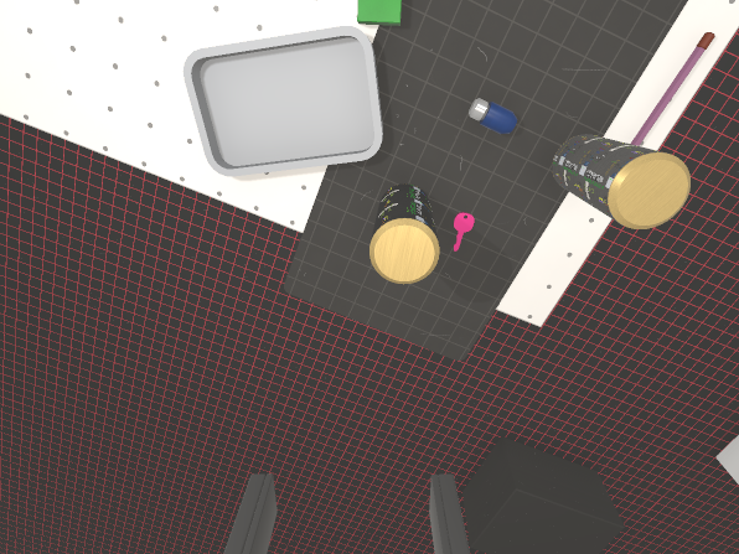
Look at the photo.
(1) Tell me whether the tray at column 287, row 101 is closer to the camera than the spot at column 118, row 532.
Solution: yes
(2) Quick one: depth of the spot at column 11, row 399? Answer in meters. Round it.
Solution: 1.73 meters
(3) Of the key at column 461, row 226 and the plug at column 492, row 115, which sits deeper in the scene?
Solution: the key
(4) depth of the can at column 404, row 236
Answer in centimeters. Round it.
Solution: 32 centimeters
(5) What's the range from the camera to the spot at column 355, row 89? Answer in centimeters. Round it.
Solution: 40 centimeters
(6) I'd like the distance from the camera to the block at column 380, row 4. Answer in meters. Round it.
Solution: 0.36 meters
